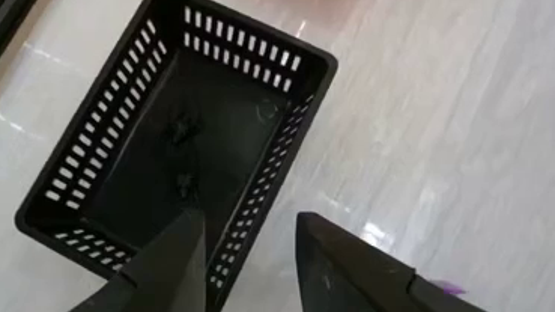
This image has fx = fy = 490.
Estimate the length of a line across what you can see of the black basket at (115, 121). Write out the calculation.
Physical size ≈ 11.2 cm
Edges: (83, 99), (276, 195)
Apparent size = √((276 − 83)² + (195 − 99)²) = 216 px
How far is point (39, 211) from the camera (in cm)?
25.3
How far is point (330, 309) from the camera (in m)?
0.083
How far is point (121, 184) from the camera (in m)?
0.298
